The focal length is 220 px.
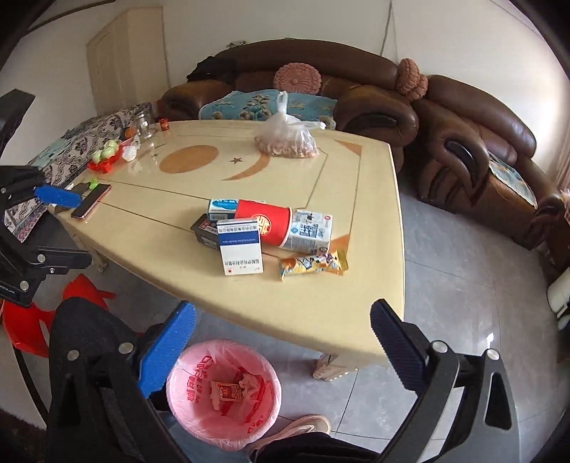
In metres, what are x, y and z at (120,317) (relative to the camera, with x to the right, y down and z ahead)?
(-0.706, 0.340, 0.722)

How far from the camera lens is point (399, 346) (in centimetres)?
7.6

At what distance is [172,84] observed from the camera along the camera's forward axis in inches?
81.32

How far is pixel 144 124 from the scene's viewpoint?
29.78 inches

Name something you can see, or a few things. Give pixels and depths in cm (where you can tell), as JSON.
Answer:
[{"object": "pink-lined bin", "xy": [185, 423]}, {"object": "table", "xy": [149, 242], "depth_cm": 39.3}]

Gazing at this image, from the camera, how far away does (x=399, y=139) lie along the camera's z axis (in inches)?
39.14

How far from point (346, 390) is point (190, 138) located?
109.3 centimetres

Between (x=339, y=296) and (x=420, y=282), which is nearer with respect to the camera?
(x=339, y=296)

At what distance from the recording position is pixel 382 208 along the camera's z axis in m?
0.463

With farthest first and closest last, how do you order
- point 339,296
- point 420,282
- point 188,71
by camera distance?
point 188,71
point 420,282
point 339,296

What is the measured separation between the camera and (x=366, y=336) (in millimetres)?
276

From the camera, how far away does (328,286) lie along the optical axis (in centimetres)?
33.3

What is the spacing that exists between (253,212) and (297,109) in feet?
3.606

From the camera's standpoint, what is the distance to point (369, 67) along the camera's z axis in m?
1.191

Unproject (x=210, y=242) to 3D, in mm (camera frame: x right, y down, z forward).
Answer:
(-127, 4, 371)

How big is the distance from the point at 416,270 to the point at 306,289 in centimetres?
82.2

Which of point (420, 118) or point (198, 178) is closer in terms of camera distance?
point (198, 178)

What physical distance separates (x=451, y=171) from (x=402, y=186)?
400 millimetres
